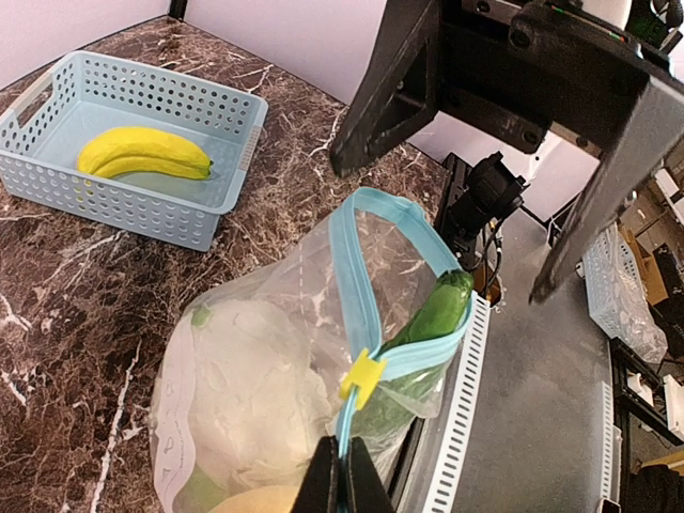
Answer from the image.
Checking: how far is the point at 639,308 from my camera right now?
Maybe 0.490 metres.
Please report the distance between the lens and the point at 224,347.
0.158 metres or so.
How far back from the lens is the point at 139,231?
The depth is 0.353 metres.
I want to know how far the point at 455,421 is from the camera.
Roughly 0.389 metres.
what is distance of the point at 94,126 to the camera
Estimated at 0.404 metres.
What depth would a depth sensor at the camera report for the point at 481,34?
It's roughly 0.123 metres from the lens.
